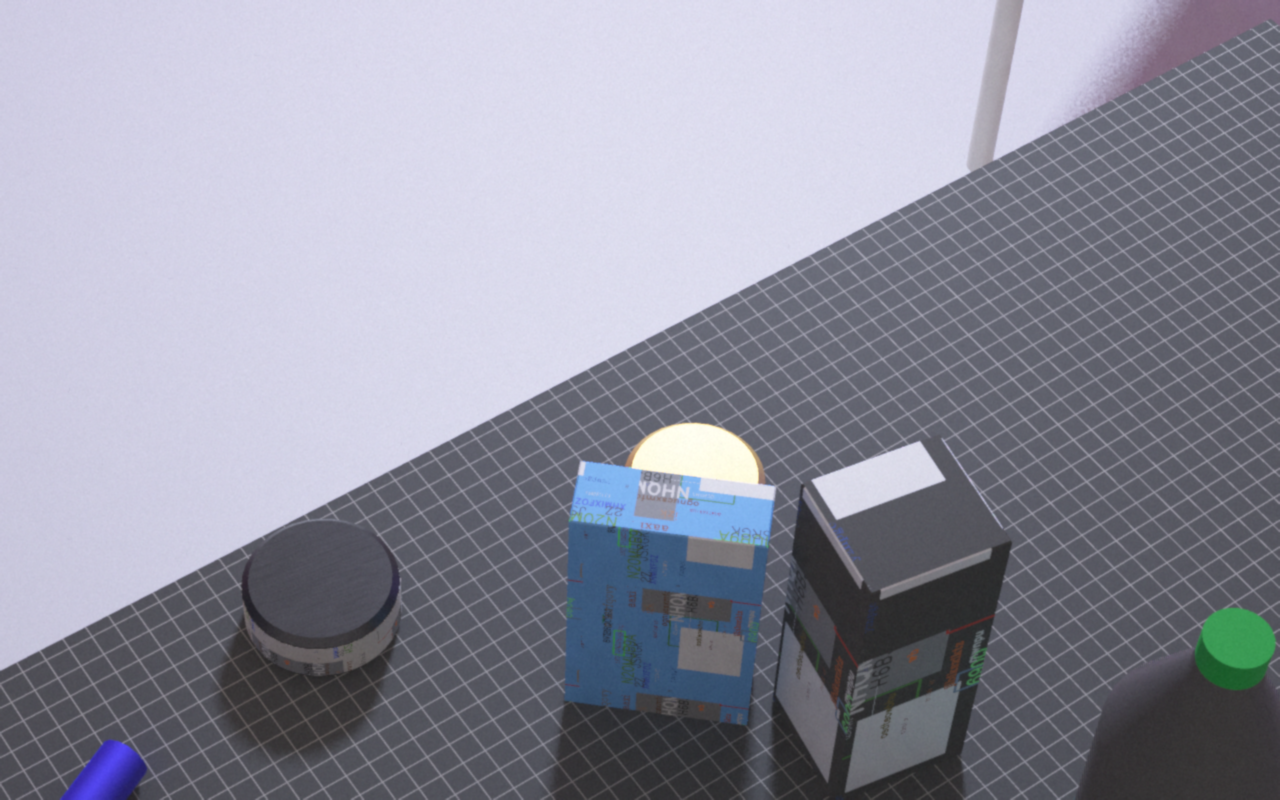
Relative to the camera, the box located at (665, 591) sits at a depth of 1.35 m.
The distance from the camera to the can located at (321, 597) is 1.43 m.
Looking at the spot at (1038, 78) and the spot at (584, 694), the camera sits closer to the spot at (584, 694).
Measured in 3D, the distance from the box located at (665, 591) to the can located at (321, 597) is 0.20 m.
